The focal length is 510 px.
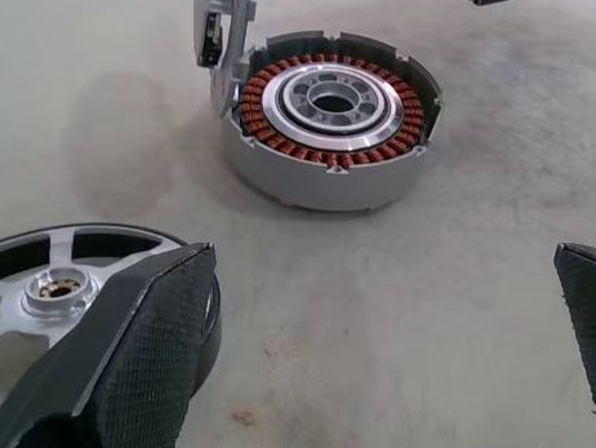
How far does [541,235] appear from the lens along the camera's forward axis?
0.650 feet

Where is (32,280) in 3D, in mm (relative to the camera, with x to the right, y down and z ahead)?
(-70, 15, 141)

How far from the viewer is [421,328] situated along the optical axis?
6.67 inches

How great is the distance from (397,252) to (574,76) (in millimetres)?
176

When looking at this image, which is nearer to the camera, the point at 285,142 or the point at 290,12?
the point at 285,142

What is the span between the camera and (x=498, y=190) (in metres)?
0.213

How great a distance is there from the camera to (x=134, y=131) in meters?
0.224

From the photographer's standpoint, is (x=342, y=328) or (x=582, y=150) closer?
(x=342, y=328)

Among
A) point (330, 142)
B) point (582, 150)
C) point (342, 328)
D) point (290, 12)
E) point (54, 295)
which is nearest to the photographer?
point (54, 295)

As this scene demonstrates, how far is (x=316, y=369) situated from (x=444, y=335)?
45 millimetres

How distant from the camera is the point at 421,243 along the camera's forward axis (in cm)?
19.3

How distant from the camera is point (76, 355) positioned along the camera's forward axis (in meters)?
0.065

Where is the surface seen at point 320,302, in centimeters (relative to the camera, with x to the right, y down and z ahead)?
(0.8, 2.7, 17.4)

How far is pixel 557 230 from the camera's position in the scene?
7.90 inches

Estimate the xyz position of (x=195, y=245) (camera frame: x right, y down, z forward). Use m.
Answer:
(-0.020, 0.004, 0.100)

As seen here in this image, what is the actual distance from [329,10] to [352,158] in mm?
147

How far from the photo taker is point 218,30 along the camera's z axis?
0.154m

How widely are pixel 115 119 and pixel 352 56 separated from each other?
0.111m

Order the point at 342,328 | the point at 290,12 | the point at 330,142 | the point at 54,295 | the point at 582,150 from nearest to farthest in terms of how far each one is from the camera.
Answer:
the point at 54,295 < the point at 342,328 < the point at 330,142 < the point at 582,150 < the point at 290,12

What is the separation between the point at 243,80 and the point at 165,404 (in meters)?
0.099

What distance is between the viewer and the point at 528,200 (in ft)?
0.690

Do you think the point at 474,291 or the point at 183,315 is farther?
the point at 474,291

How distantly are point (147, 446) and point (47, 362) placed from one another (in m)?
0.019
